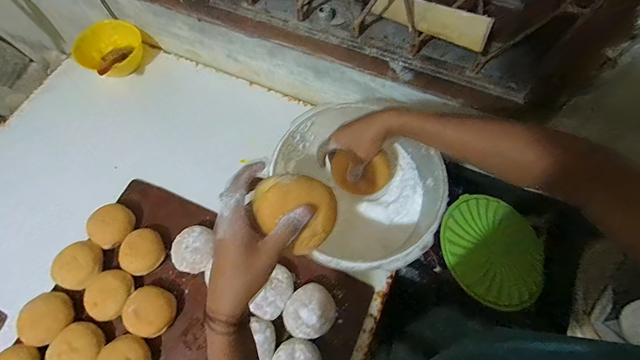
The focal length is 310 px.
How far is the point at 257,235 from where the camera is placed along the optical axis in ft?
0.963

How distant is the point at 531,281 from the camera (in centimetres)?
67.3

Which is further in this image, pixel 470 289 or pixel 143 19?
pixel 143 19

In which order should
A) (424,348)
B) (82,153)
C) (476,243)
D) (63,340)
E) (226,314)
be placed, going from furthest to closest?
(82,153) > (476,243) > (63,340) > (424,348) > (226,314)

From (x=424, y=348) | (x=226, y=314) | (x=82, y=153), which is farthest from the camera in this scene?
(x=82, y=153)

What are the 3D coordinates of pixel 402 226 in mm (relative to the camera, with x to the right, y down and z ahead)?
(137, 78, 516)

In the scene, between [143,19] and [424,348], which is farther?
[143,19]

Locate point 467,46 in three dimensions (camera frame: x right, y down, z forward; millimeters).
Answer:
(201, -182, 426)

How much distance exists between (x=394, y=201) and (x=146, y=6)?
0.705 m

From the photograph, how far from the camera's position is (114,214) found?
63.6 centimetres

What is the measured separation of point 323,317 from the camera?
0.543m

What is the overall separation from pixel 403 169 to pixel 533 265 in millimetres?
436

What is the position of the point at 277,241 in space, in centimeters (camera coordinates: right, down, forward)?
(-3.9, 5.7, 28.8)

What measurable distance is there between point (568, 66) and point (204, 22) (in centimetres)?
67.6

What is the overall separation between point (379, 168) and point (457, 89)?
0.225 meters

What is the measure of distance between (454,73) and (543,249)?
1.575 ft

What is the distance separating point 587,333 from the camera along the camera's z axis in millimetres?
625

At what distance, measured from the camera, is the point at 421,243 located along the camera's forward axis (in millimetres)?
404

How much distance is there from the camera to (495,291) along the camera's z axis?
0.645m

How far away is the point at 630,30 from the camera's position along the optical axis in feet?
1.176

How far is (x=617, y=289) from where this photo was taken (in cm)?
58.7

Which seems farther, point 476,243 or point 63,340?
point 476,243

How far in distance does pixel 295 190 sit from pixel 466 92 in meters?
0.404
